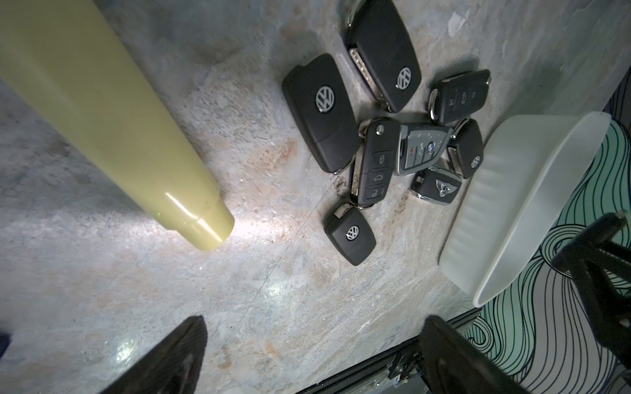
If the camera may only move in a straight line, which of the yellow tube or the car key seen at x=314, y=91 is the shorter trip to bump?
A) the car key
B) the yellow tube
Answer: B) the yellow tube
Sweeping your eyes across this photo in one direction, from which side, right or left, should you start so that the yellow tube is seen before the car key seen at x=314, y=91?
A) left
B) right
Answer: A) left
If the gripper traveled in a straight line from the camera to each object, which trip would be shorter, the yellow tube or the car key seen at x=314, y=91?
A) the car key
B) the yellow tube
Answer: B) the yellow tube
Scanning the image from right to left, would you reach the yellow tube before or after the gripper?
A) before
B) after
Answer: B) after
